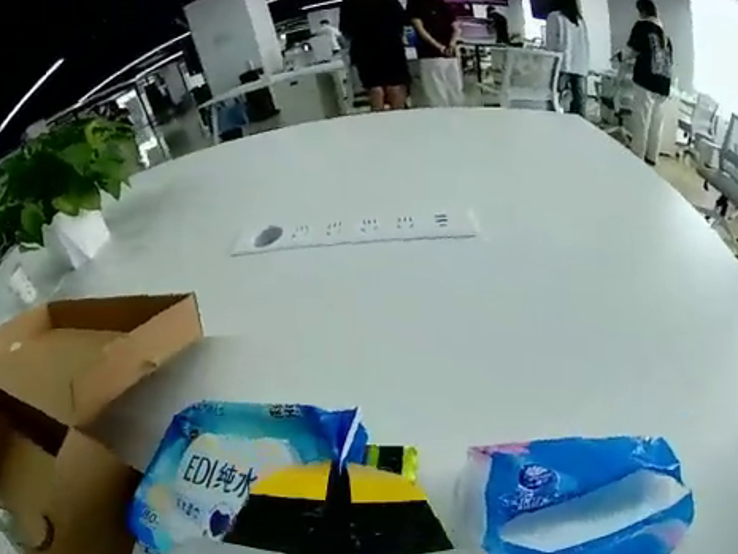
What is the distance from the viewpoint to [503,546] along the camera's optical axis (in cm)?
10.1

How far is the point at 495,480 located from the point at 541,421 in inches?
3.53

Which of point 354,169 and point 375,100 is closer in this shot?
point 354,169

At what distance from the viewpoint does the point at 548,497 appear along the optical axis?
0.111 m

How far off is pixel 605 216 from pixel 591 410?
291 millimetres

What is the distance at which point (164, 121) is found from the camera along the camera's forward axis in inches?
184.78

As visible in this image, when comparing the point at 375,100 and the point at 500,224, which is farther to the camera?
the point at 375,100

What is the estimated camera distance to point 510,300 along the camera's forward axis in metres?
0.284

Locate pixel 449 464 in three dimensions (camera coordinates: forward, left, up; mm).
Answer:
(186, -54, -117)

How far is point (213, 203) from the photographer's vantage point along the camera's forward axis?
55.7 centimetres

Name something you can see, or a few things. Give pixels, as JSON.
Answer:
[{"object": "soft blue-and-white wipes pack", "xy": [234, 465]}]

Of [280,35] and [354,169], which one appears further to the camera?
[280,35]

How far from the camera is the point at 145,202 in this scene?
687mm

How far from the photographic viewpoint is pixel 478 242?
35.3 centimetres

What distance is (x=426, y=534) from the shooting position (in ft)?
0.206

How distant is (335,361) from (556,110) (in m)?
2.543

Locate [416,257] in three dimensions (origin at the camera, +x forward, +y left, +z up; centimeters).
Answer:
(34.6, -4.9, 2.0)

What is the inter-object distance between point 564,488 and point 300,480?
4.67 inches
